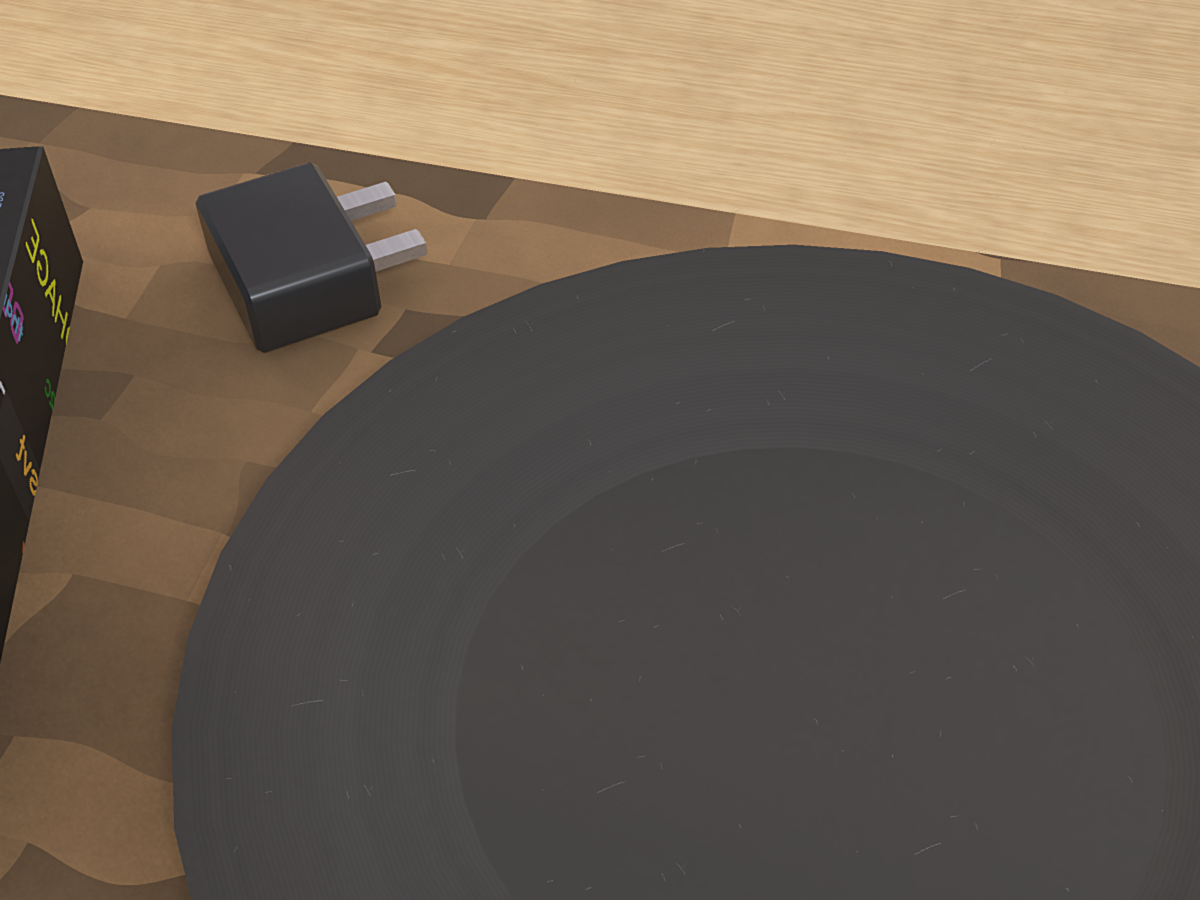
depth of the charger near <299, 253>
(A) 851 mm
(B) 387 mm
Answer:
B
point <962, 62> or point <1145, 817> nearer to camera
(A) point <1145, 817>
(B) point <962, 62>
Answer:
A
Distance from camera to point <1179, 156> minus distance to point <993, 673>: what is it?
(A) 1098 mm
(B) 1920 mm
(C) 627 mm
(D) 359 mm
Answer:
A
how far away is point <76, 39> from the camera in this shot
(A) 1585 mm
(B) 858 mm
(C) 2925 mm
(D) 465 mm
Answer:
A
